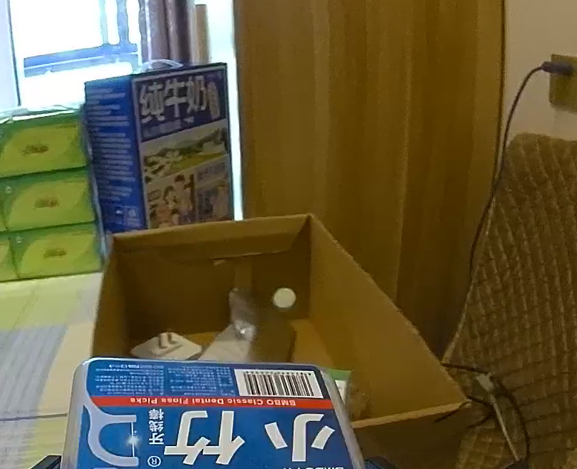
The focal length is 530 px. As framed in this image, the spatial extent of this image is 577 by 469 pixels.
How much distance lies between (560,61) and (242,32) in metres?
0.517

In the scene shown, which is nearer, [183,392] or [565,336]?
[183,392]

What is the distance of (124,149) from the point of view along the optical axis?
0.679 m

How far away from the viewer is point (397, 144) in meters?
0.937

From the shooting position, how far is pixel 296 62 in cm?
84.3

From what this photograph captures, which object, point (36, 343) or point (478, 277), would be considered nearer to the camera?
point (36, 343)

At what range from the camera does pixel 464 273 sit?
1.070 metres

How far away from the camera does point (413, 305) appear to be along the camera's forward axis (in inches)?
41.92

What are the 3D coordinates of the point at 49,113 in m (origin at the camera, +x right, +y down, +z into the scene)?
(-0.304, -0.170, 0.643)

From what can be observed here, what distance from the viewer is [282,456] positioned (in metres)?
0.121

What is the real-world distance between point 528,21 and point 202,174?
63.8cm

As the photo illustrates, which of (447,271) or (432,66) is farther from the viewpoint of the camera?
(447,271)

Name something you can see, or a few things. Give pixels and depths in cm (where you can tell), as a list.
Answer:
- cardboard box (367, 299): 42.7 cm
- blue milk carton box (163, 149): 72.1 cm
- clear plastic dental floss box (213, 439)

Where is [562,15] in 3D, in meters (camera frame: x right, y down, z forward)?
(0.456, -0.379, 0.755)

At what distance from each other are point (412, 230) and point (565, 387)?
0.417 m

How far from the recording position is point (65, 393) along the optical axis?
0.481 meters

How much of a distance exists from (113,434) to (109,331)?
0.316 metres

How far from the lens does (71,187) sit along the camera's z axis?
0.685 m
